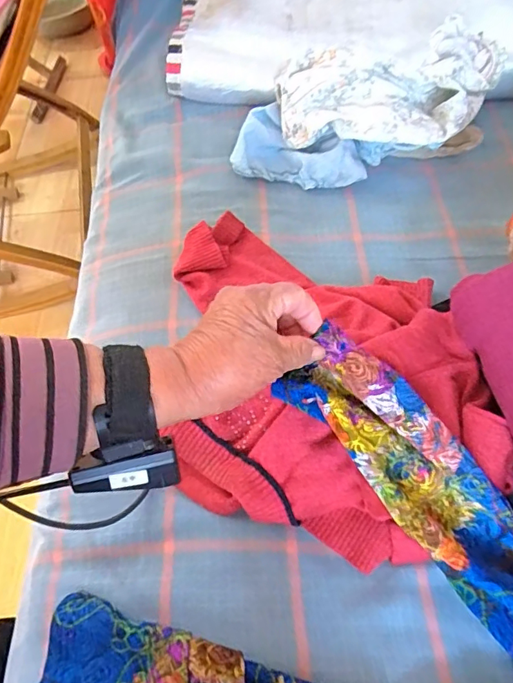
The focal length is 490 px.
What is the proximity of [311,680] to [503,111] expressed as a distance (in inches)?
25.66

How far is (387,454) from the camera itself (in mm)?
370

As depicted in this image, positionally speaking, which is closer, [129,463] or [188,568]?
[129,463]

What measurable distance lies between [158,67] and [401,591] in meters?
0.722

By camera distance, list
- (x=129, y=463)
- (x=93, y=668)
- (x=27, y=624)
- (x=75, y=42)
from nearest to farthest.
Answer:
1. (x=129, y=463)
2. (x=93, y=668)
3. (x=27, y=624)
4. (x=75, y=42)

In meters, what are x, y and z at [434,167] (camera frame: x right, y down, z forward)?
(0.213, -0.208, 0.586)

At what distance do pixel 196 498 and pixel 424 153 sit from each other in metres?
0.472

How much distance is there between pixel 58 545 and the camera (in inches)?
17.12

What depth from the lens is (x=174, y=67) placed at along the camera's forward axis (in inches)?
24.60

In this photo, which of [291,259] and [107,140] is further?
[107,140]

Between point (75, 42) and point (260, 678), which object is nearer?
point (260, 678)

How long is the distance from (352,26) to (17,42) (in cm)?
47.5

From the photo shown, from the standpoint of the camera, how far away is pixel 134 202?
61.6 cm

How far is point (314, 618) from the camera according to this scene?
37.5 cm

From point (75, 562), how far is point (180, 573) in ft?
0.320

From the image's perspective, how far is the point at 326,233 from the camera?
55.1 centimetres

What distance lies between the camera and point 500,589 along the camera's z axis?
13.15 inches

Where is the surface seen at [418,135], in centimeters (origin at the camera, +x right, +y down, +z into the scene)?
(18.1, -23.0, 54.7)

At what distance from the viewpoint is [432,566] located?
39.7 cm

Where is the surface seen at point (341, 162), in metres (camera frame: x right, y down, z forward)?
(0.098, -0.205, 0.561)

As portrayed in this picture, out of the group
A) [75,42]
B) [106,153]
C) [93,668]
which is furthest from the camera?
[75,42]

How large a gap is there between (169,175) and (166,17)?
0.305 m

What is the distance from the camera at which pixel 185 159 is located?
0.619m
